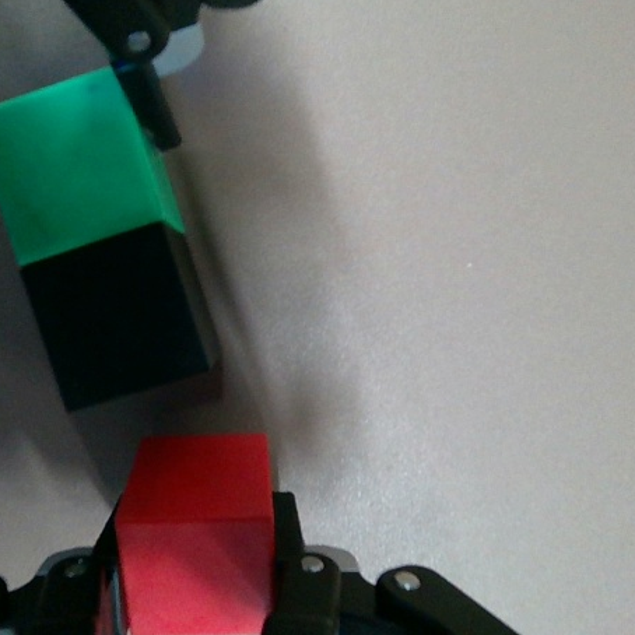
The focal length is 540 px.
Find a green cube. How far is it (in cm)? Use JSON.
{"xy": [73, 167], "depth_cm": 12.2}
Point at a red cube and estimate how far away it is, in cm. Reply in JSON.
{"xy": [196, 526], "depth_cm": 11.7}
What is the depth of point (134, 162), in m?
0.122
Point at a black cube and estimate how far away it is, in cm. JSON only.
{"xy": [119, 314], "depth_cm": 12.8}
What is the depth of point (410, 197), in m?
0.156
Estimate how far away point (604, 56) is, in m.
0.152
